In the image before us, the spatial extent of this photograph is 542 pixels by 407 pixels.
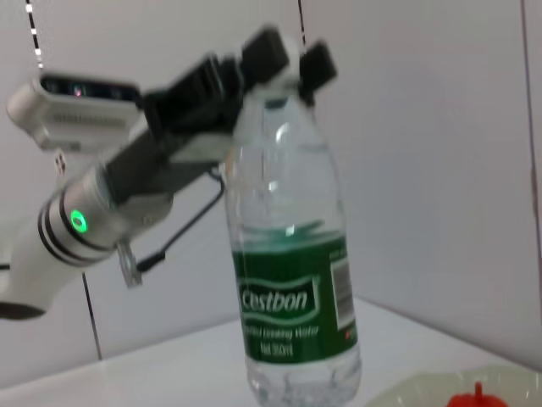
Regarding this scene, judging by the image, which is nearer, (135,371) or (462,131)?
(462,131)

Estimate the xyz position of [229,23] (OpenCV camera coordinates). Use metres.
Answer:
(-0.074, -0.286, 0.814)

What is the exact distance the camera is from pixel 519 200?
55.2cm

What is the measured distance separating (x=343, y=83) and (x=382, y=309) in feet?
1.17

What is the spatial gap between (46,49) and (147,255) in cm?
32.4

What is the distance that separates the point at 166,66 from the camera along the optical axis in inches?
30.68

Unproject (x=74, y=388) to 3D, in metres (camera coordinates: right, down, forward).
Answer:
(-0.261, 0.238, 0.671)

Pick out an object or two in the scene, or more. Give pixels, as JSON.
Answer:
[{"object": "bottle", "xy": [292, 289]}]

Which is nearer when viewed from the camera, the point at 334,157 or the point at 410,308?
the point at 410,308

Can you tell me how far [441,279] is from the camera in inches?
26.95

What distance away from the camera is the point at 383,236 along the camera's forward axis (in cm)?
78.1

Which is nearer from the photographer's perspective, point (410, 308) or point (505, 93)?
point (505, 93)

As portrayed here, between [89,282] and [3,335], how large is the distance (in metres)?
0.13

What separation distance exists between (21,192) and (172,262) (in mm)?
235

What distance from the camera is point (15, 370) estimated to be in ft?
2.36

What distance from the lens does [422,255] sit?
70.9 centimetres

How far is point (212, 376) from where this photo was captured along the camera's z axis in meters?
0.65

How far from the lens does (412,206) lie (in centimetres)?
70.7
